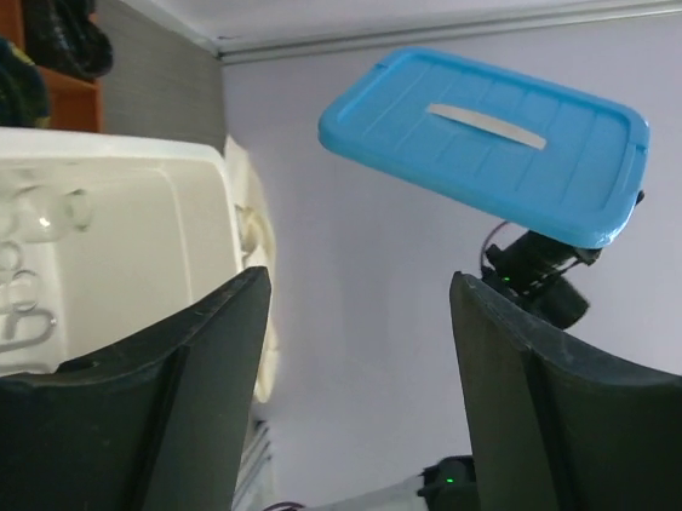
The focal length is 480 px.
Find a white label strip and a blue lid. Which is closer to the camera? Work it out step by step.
White label strip: at (479, 122), depth ≈ 52.0 cm
Blue lid: at (571, 190), depth ≈ 45.7 cm
Depths: 45.7 < 52.0
Answer: blue lid
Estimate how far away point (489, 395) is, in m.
0.101
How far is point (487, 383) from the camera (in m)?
0.103
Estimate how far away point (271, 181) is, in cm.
92.3
